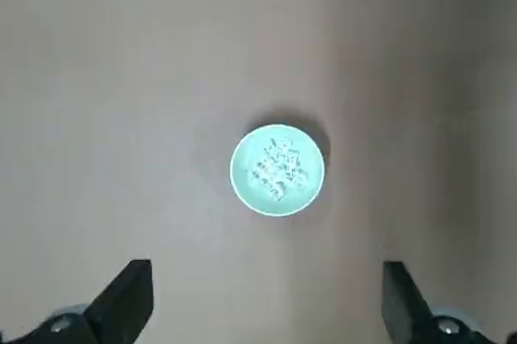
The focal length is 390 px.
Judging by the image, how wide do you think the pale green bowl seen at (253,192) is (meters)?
0.137 m
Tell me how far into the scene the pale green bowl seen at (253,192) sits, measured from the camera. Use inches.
23.4 in
